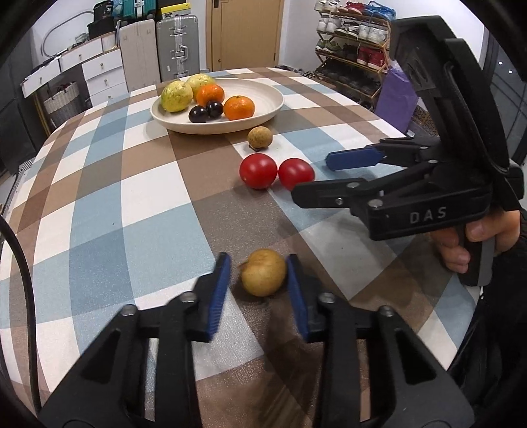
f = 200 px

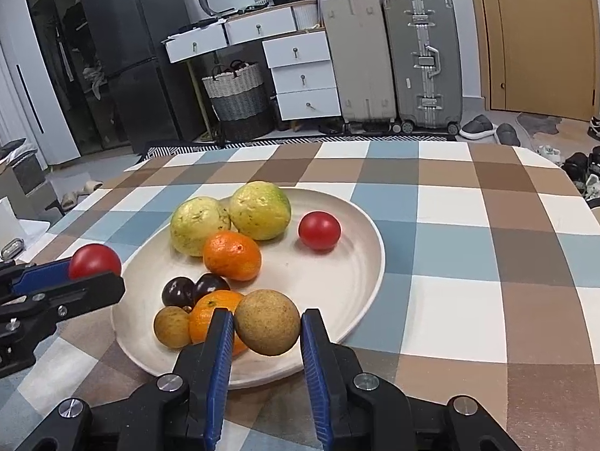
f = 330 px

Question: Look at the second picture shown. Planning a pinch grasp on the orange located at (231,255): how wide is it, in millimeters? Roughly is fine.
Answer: roughly 41 millimetres

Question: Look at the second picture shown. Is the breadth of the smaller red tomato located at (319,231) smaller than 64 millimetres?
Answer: Yes

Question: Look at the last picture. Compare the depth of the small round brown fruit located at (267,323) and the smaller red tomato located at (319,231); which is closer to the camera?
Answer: Closer: the small round brown fruit

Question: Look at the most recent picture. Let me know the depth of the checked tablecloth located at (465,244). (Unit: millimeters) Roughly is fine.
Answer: Approximately 220 millimetres.

